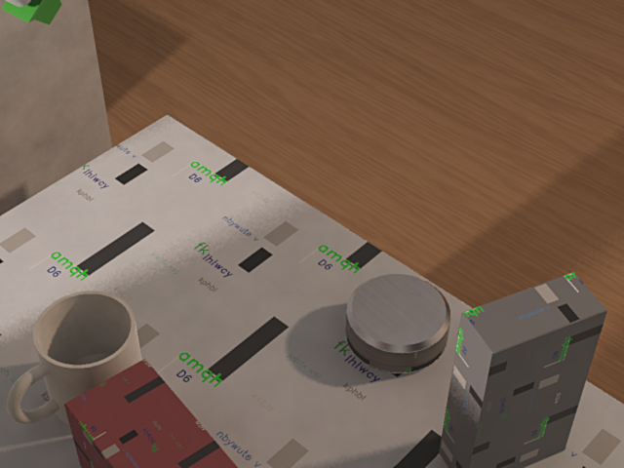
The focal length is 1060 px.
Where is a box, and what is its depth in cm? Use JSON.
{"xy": [520, 375], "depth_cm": 69.9}
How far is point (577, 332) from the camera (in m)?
0.695
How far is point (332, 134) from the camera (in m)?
2.375
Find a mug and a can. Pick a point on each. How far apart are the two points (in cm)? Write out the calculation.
Mug: pixel (76, 341), depth: about 84.7 cm
Can: pixel (397, 323), depth: about 85.0 cm
Offset in the image plane: about 25.8 cm
Depth offset = 85.0 - 84.7 = 0.3 cm
Total distance = sqrt(offset in the image plane^2 + depth offset^2) = sqrt(25.8^2 + 0.3^2) = 25.8 cm
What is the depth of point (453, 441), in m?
0.768
